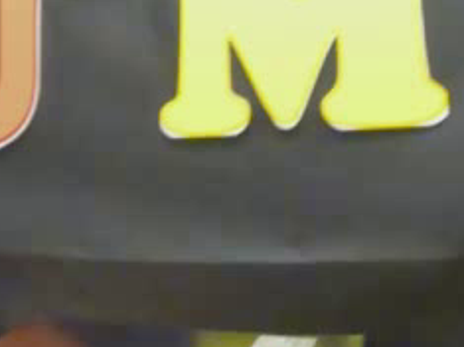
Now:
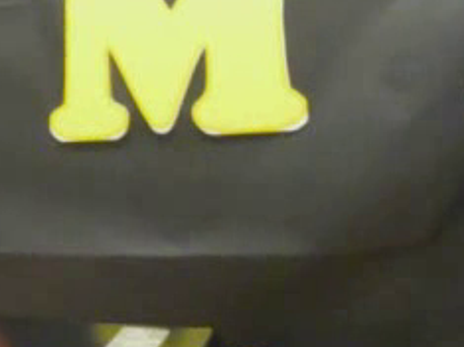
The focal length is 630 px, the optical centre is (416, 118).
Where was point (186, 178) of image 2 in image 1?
[312, 177]
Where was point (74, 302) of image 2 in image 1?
[181, 311]
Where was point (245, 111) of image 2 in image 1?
[380, 104]
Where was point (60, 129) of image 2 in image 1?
[172, 124]
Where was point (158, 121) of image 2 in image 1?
[283, 115]
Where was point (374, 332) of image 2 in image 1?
out of view
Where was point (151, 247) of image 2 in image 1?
[271, 252]
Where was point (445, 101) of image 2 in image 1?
out of view
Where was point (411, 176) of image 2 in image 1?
out of view
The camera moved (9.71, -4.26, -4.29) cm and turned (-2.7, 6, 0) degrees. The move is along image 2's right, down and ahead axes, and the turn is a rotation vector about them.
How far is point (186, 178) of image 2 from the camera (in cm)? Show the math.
In image 1: (312, 177)
Lens distortion: too large to triangulate
Estimated depth ≈ 75.3 cm
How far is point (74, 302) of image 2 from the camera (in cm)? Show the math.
In image 1: (181, 311)
Lens distortion: too large to triangulate
Estimated depth ≈ 73.5 cm
